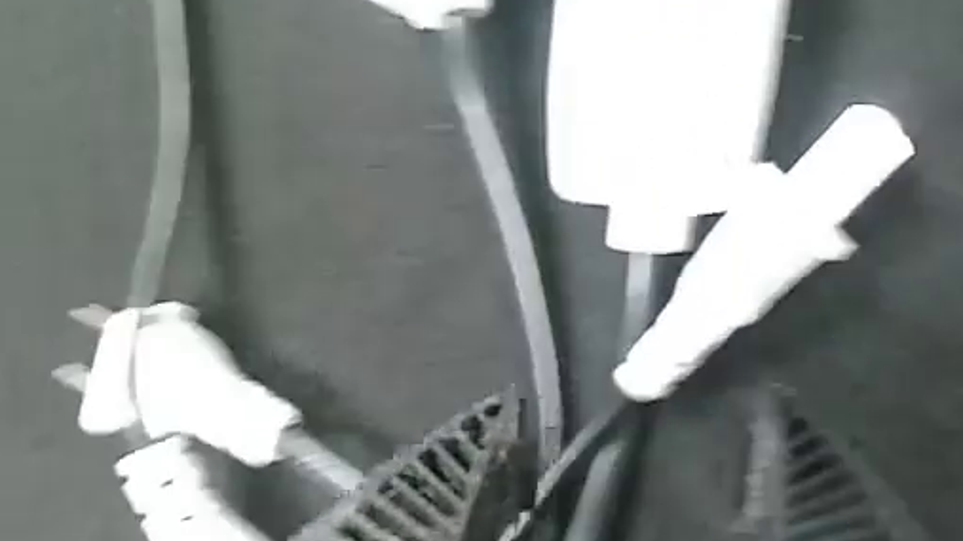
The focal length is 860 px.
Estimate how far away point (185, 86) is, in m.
0.172
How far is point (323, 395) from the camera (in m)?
0.165
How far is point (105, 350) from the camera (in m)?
0.171
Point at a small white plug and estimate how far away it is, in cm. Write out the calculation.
Position in the image: (777, 232)
Edge pixels: (651, 324), (902, 133)
Size in pixels = √((902 - 651)² + (324 - 133)²) = 315 px
Physical size ≈ 4.7 cm
Distance = focal length · physical size / size in pixels = 860 · 4.7 / 315 = 12.8 cm
